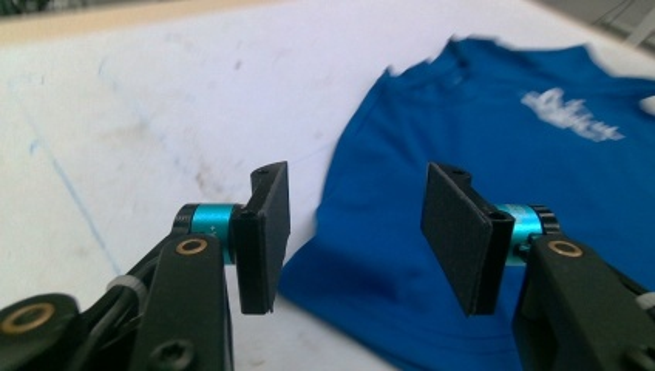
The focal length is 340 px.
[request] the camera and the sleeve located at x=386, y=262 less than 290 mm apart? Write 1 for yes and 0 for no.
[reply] 1
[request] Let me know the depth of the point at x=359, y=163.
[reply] about 226 mm
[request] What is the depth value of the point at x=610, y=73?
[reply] about 397 mm
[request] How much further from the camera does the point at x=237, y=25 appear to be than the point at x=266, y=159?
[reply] about 107 mm
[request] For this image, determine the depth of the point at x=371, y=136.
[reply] about 246 mm
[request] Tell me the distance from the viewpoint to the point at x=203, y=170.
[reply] about 202 mm
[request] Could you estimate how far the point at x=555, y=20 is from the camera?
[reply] about 514 mm
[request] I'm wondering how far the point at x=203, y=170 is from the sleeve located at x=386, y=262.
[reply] about 120 mm
